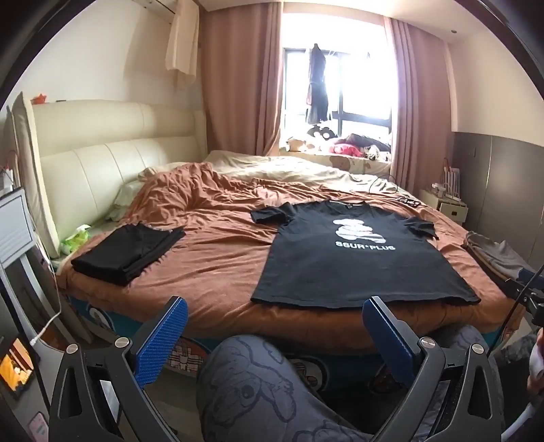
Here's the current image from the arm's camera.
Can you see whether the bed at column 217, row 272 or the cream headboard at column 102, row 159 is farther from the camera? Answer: The cream headboard.
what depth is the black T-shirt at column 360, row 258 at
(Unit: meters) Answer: Approximately 0.508 meters.
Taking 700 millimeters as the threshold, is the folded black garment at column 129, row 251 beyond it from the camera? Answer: No.
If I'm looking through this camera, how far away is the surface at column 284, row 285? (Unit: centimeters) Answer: Approximately 41.6 centimeters.
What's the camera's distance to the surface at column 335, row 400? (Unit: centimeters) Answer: Approximately 38.0 centimeters.
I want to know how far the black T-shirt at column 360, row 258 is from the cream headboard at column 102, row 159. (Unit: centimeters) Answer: Approximately 114.9 centimeters.
